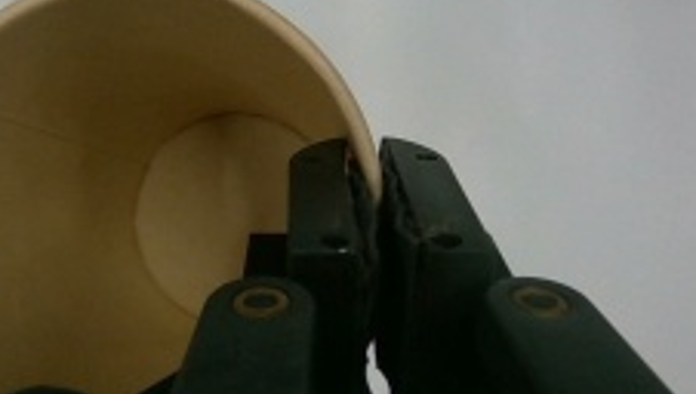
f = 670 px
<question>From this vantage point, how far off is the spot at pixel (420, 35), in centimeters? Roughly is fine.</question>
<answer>17 centimeters.</answer>
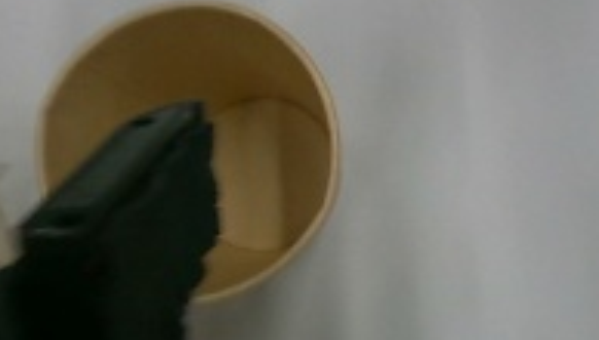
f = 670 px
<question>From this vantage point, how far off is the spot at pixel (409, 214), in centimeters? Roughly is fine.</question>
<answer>23 centimeters.</answer>
